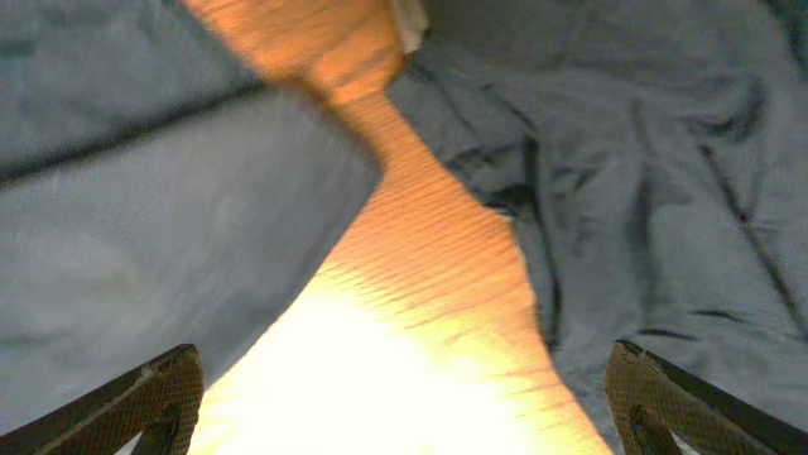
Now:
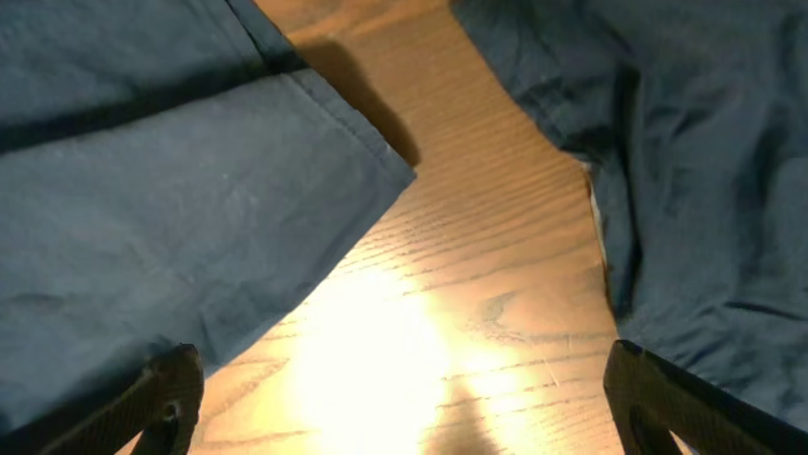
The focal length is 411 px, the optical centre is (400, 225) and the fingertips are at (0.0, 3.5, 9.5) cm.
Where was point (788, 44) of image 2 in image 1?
[639, 120]
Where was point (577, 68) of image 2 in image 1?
[492, 139]
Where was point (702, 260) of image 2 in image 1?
[611, 294]
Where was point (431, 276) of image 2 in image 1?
[384, 323]
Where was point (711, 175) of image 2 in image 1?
[607, 221]
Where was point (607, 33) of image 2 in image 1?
[511, 112]
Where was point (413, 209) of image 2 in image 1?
[362, 264]
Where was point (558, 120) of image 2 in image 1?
[481, 181]
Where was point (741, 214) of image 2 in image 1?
[636, 253]
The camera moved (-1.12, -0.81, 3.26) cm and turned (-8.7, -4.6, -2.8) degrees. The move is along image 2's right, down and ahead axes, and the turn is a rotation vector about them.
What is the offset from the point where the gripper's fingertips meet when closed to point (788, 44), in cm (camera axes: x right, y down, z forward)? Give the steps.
In image 1: (639, 120)
Lens distortion: small
Without the rotation = (639, 120) rotated by (8.7, 4.6, 2.8) degrees = (707, 57)
Parallax in x = 707 - 788 = -81 px
Pixels from centre = 707 - 400 = 307 px
Depth = (focal length * move right - pixels from centre * move ahead) / parallax = (411 * (-1.12) - 307 * 3.26) / (-81) = (-460.32 - 1000.82) / (-81) = -1461.14 / (-81) = 18.0 cm
Right of the camera = (x - centre x) * depth / focal length = (788 - 400) * 18.0 / 411 = 17.0 cm
Down from the camera = (y - centre y) * depth / focal length = (44 - 225) * 18.0 / 411 = -7.9 cm
From the fingertips = (right, down, depth) - fingertips = (17.0, -7.9, 18.0) - (0.0, 3.5, 9.5) = (17.0, -11.4, 8.5) cm
Is that point where the fingertips would close? no
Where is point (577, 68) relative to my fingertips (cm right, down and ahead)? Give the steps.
In image 1: (492, 139)
Lens distortion: small
Without the rotation = (492, 139) rotated by (8.7, 4.6, 2.8) degrees = (538, 74)
Parallax in x = 538 - 577 = -39 px
Pixels from centre = 538 - 400 = 138 px
Depth = (focal length * move right - pixels from centre * move ahead) / parallax = (411 * (-1.12) - 138 * 3.26) / (-39) = (-460.32 - 449.88) / (-39) = -910.2 / (-39) = 23.3 cm
Right of the camera = (x - centre x) * depth / focal length = (577 - 400) * 23.3 / 411 = 10.0 cm
Down from the camera = (y - centre y) * depth / focal length = (68 - 225) * 23.3 / 411 = -8.9 cm
From the fingertips = (right, down, depth) - fingertips = (10.0, -8.9, 23.3) - (0.0, 3.5, 9.5) = (10.0, -12.4, 13.8) cm
Is that point where the fingertips would close? no
